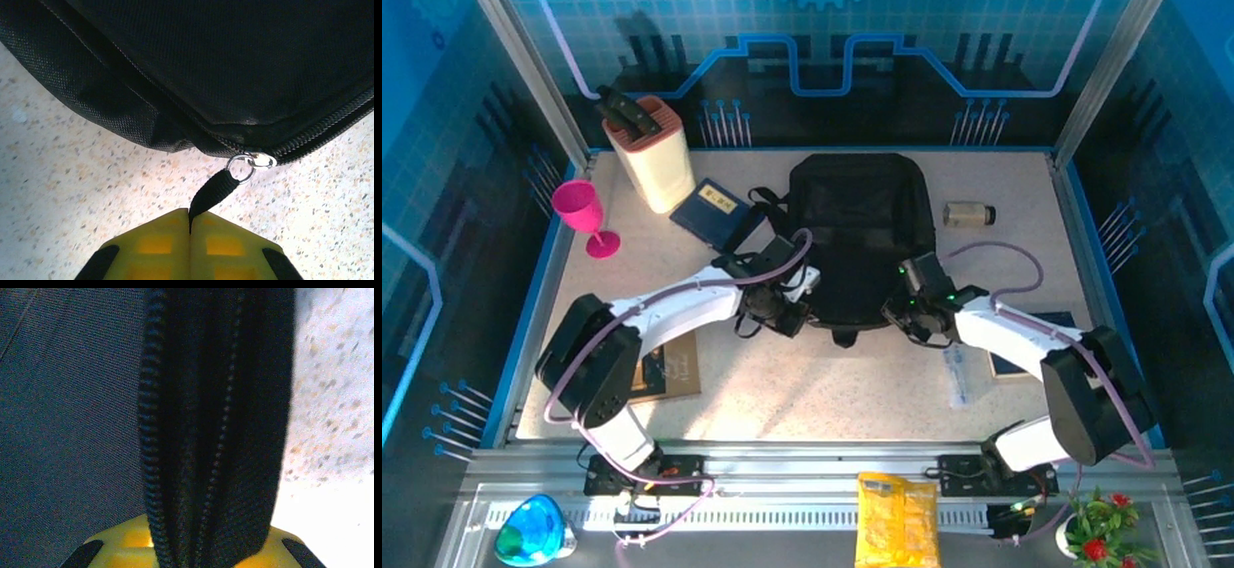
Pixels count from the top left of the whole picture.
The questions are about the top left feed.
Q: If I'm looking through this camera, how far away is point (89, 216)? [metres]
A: Close to 0.143 metres.
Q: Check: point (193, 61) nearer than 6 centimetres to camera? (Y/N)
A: N
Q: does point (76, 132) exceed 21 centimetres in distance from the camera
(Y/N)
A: N
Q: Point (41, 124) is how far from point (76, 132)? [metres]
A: approx 0.020 metres
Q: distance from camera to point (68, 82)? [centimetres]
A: About 11.6 centimetres from the camera.
